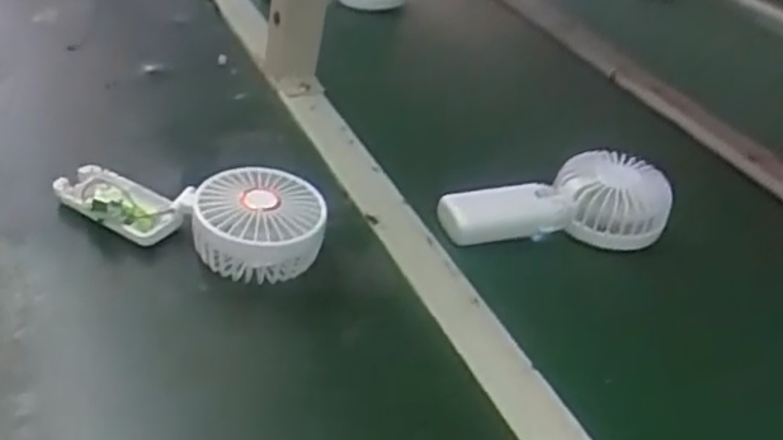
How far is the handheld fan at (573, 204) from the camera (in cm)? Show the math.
Endpoints: (442, 197), (672, 204)
Physical span ≈ 17.5 cm
Apparent span = √((672 − 442)² + (204 − 197)²) = 230 px
Focal length ≈ 770 px
Depth = focal length × physical span ÷ apparent span = 770 × 17.5 ÷ 230 = 58.6 cm
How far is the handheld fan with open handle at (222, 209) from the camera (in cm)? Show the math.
Endpoints: (63, 204), (328, 207)
Physical span ≈ 18.0 cm
Apparent span = √((328 − 63)² + (207 − 204)²) = 265 px
Depth = focal length × physical span ÷ apparent span = 770 × 18.0 ÷ 265 = 52.3 cm
